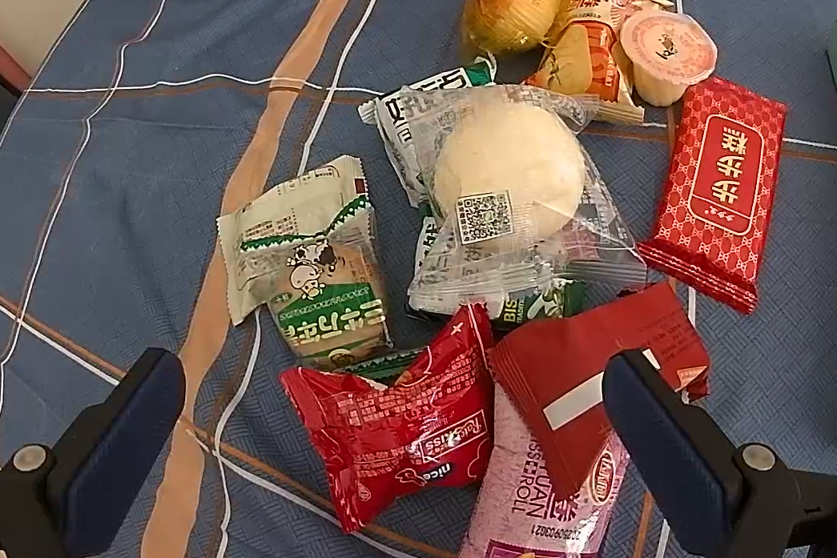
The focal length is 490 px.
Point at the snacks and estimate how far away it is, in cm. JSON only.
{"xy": [507, 222], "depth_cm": 15.4}
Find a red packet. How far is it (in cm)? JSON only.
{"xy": [403, 439], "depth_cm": 15.6}
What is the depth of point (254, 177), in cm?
27.1
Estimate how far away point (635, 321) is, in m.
0.153
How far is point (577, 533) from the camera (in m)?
0.128
